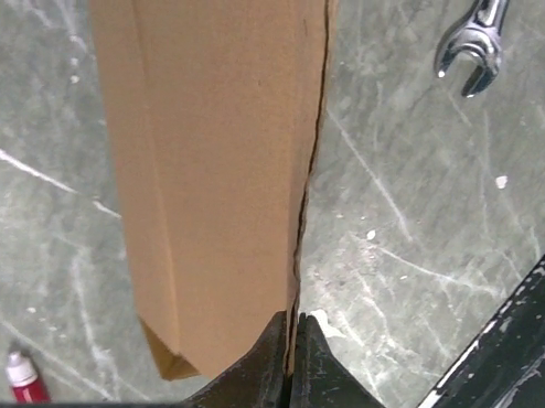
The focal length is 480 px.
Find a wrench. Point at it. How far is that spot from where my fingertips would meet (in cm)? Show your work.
Where the fingertips would meet: at (298, 323), depth ≈ 14.9 cm
Wrench: at (472, 35), depth ≈ 31.4 cm
Ahead = object depth − fingertip depth = 31.4 − 14.9 = 16.5 cm
Right of the fingertips ≈ 10.9 cm
Down from the fingertips ≈ -17.1 cm
Distance = √(ahead² + right² + down²) = √(16.5² + 10.9² + (-17.1)²) = 26.1 cm
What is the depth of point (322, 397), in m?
0.083
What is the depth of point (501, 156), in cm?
35.3
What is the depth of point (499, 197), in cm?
36.5
